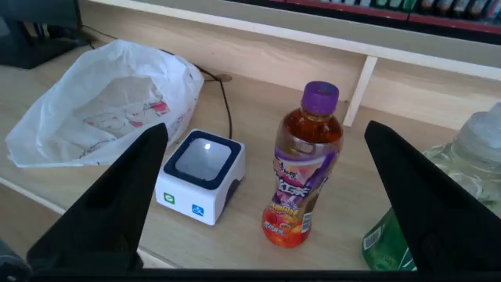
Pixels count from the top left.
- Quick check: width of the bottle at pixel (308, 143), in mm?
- 53 millimetres
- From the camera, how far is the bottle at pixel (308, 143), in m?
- 0.221 metres
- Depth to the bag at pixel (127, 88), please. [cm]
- 60.4 centimetres
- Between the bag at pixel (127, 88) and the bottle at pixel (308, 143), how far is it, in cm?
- 52.8 centimetres
